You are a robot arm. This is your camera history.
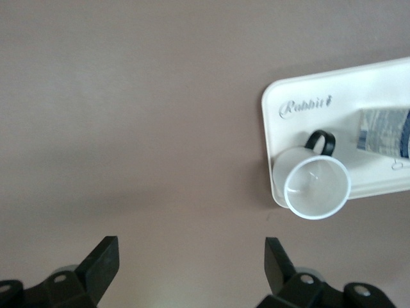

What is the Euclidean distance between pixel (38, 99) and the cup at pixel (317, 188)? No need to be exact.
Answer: Looks like 49 cm.
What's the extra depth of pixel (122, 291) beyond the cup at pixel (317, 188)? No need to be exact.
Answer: Pixel (122, 291) sits 7 cm further back.
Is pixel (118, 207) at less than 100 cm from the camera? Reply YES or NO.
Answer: YES
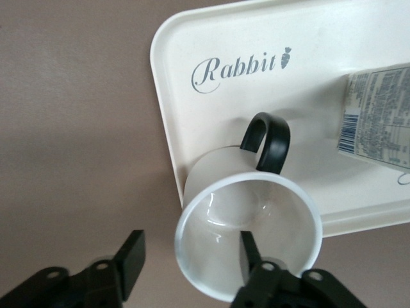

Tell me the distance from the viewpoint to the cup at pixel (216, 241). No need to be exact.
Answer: The cup at pixel (216, 241) sits about 23 cm away.
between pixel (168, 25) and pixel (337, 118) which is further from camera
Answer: Pixel (337, 118) sits farther back.
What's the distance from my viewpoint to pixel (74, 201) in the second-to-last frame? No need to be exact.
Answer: I'd estimate 45 cm.
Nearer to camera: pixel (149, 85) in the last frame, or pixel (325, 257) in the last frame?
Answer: Closer: pixel (149, 85) in the last frame
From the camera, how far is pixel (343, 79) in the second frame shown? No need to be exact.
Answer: Close to 22 cm.
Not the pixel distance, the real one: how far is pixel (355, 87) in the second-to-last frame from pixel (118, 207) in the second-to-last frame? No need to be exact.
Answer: They're about 45 cm apart.
